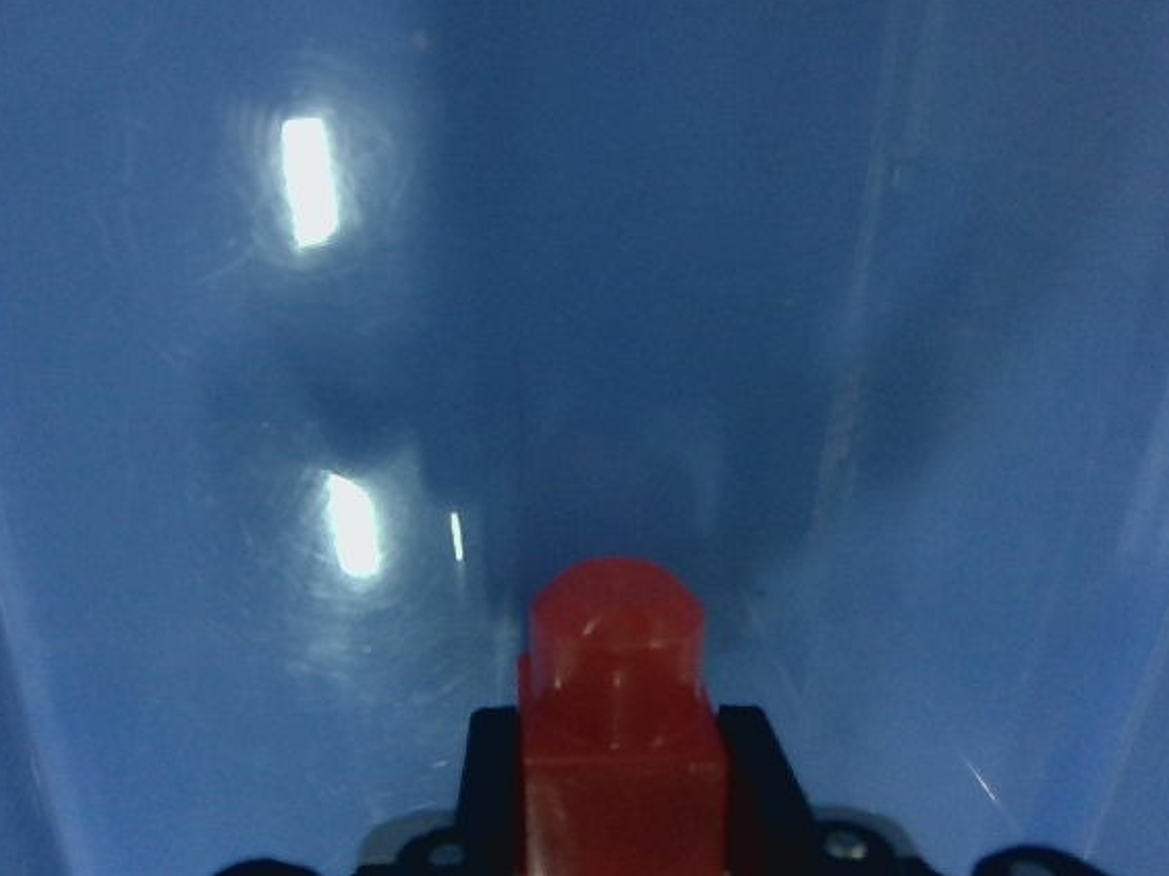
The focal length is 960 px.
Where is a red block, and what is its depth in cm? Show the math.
Location: (622, 744)
Endpoints: (523, 736), (720, 739)
Span in the image = √((720 - 523)² + (739 - 736)²) = 197 px
Actual span ≈ 2.8 cm
Depth = focal length · actual span / span in the image = 960 · 2.8 / 197 = 13.6 cm
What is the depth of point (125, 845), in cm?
18.5
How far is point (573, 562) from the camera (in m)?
0.17
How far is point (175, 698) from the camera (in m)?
0.17
